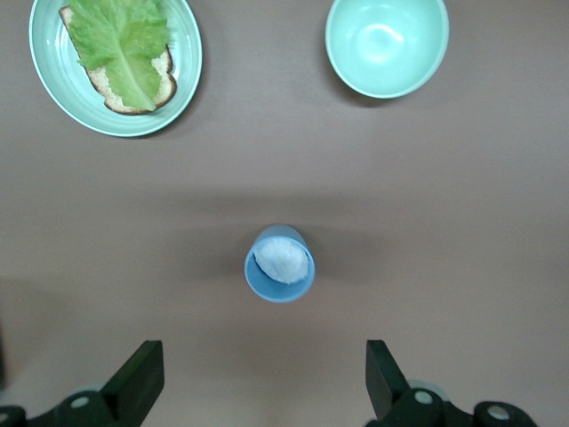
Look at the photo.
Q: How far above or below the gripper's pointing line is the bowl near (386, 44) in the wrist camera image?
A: up by 24.8 centimetres
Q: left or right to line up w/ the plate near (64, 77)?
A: left
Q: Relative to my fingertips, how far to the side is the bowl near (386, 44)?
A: right by 13.0 centimetres
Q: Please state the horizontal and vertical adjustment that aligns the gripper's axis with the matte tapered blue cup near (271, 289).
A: left by 0.9 centimetres; down by 4.7 centimetres
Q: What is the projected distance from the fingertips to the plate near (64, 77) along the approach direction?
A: 27.4 centimetres
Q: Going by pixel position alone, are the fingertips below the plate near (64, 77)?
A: yes
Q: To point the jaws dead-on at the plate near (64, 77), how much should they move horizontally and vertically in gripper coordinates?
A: left by 26.4 centimetres; up by 21.0 centimetres
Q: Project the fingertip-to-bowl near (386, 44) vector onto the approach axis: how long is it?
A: 27.4 centimetres
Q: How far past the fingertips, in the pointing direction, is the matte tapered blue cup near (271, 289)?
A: 24.9 centimetres
